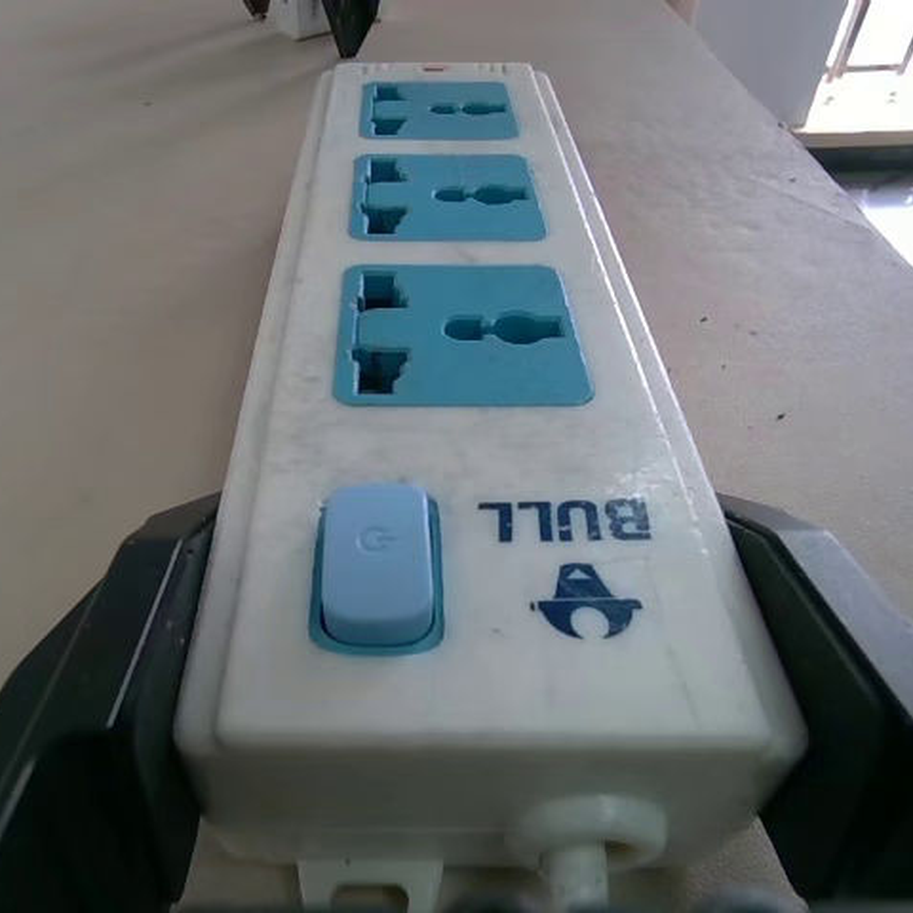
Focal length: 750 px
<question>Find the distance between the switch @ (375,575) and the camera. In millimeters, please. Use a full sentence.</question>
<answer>The switch @ (375,575) is at a depth of 71 millimeters.</answer>
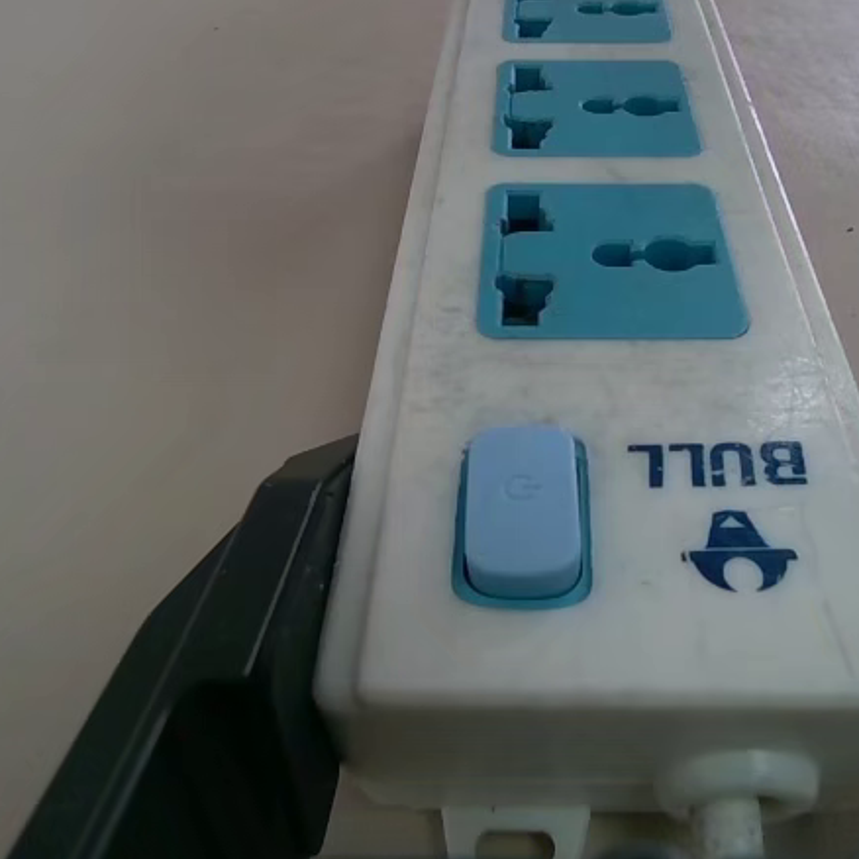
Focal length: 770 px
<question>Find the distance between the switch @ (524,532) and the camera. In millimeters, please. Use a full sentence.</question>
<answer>The switch @ (524,532) is at a depth of 72 millimeters.</answer>
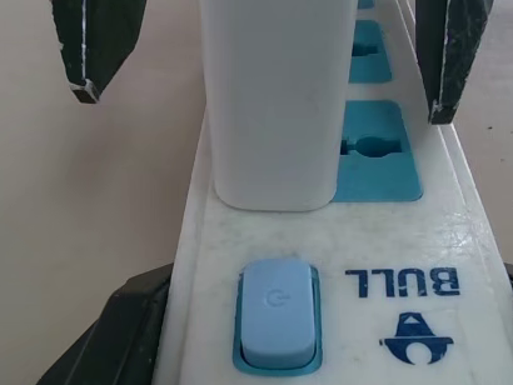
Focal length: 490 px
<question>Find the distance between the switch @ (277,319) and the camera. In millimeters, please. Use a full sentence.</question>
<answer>The switch @ (277,319) is at a depth of 72 millimeters.</answer>
